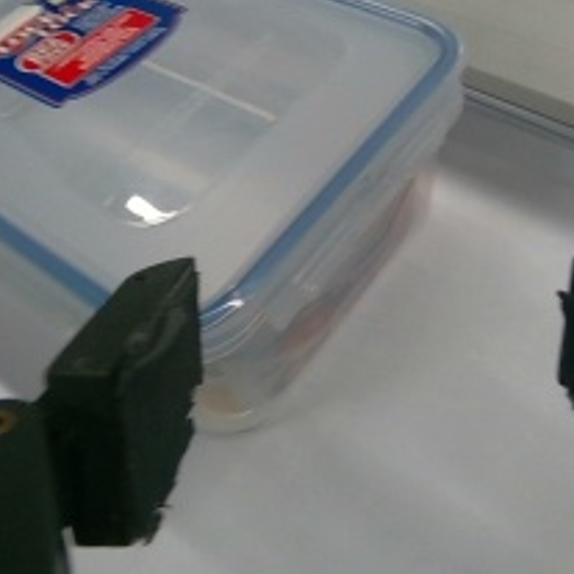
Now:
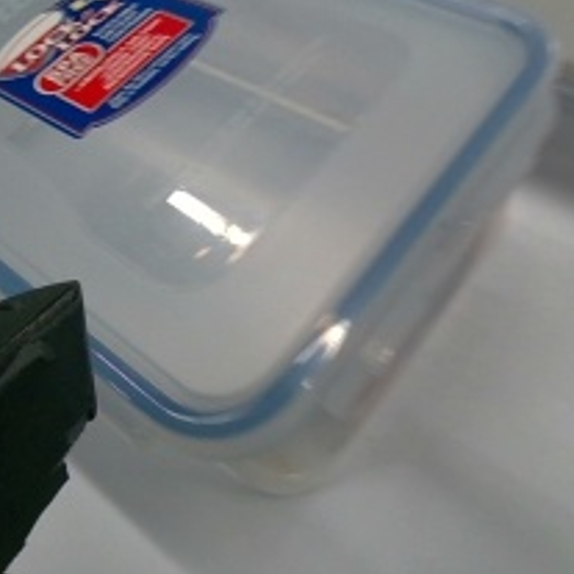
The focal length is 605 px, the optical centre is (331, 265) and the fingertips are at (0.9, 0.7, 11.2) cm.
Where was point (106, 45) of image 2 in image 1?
[82, 34]
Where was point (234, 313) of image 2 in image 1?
[187, 250]
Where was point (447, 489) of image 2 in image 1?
[374, 428]
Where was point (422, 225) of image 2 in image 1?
[347, 182]
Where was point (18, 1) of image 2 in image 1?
out of view
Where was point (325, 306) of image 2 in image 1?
[263, 245]
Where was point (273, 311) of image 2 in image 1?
[219, 248]
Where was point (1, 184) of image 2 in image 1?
out of view
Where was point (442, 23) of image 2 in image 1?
[371, 26]
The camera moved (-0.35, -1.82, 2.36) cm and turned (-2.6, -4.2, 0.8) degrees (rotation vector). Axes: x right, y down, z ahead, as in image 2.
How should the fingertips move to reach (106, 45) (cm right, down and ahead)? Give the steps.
In image 1: (82, 34)
Lens distortion: small
Corrected for the turn = (82, 34) rotated by (2.6, 4.2, -0.8) degrees = (125, 12)
Shift in y = 12 - 45 = -33 px
Pixels from centre = 12 - 265 = -253 px
Depth = (focal length * move down - pixels from centre * move ahead) / shift = (605 * (-1.82) - (-253) * 2.36) / (-33) = (-1101.1 - (-597.08)) / (-33) = -504.02 / (-33) = 15.3 cm
Right of the camera = (x - centre x) * depth / focal length = (106 - 331) * 15.3 / 605 = -5.7 cm
Down from the camera = (y - centre y) * depth / focal length = (45 - 265) * 15.3 / 605 = -5.6 cm
From the fingertips = (right, down, depth) - fingertips = (-5.7, -5.6, 15.3) - (0.9, 0.7, 11.2) = (-6.6, -6.3, 4.1) cm
Between the fingers? no
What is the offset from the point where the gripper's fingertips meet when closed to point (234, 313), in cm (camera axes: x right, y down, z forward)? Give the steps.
In image 1: (187, 250)
Lens distortion: small
Corrected for the turn = (187, 250) rotated by (2.6, 4.2, -0.8) degrees = (233, 225)
Shift in y = 225 - 313 = -88 px
Pixels from centre = 225 - 265 = -40 px
Depth = (focal length * move down - pixels from centre * move ahead) / shift = (605 * (-1.82) - (-40) * 2.36) / (-88) = (-1101.1 - (-94.4)) / (-88) = -1006.7 / (-88) = 11.4 cm
Right of the camera = (x - centre x) * depth / focal length = (234 - 331) * 11.4 / 605 = -1.8 cm
Down from the camera = (y - centre y) * depth / focal length = (313 - 265) * 11.4 / 605 = 0.9 cm
From the fingertips = (right, down, depth) - fingertips = (-1.8, 0.9, 11.4) - (0.9, 0.7, 11.2) = (-2.7, 0.2, 0.2) cm
Between the fingers? maybe
